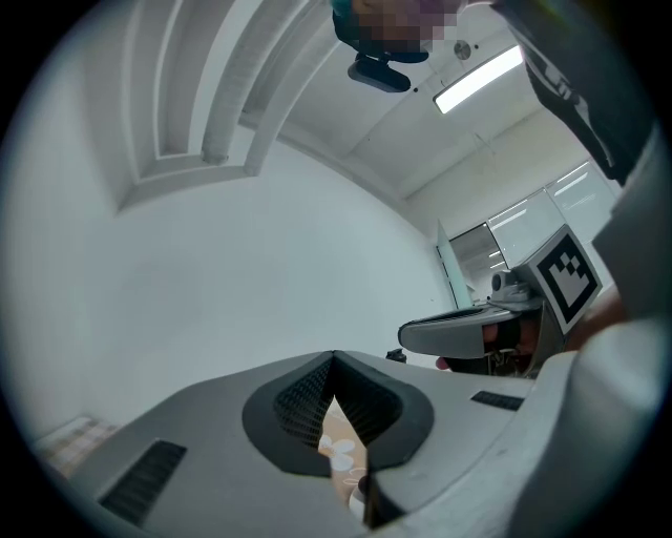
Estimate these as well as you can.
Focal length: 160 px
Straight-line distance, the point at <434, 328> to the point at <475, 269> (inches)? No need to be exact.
166 in
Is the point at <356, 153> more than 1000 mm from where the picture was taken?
yes
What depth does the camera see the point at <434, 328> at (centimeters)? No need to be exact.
12 cm
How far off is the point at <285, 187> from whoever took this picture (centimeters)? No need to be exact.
83 cm
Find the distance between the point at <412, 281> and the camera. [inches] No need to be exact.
54 in
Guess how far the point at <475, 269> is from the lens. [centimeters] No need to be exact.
297 cm
